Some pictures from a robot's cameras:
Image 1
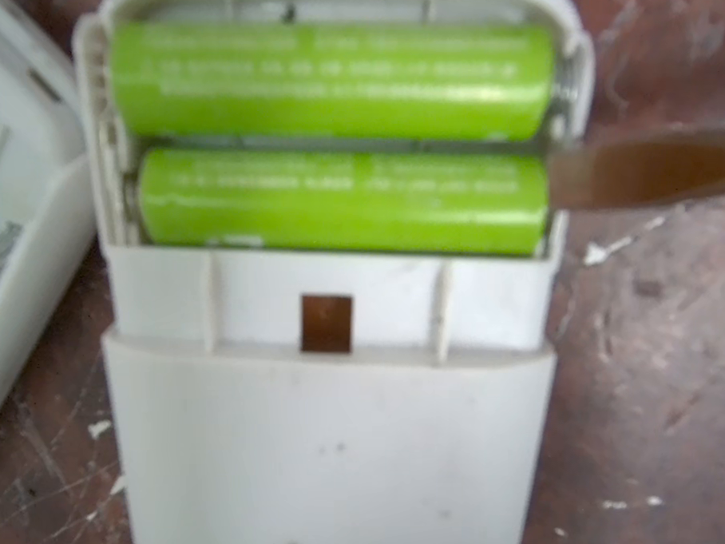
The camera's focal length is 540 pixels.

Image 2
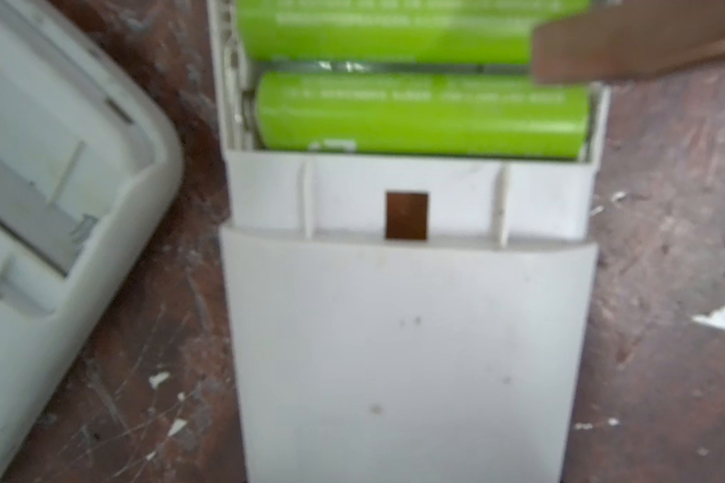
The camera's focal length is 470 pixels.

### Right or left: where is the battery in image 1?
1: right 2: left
2: left

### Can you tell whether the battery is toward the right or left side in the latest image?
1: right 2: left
1: right

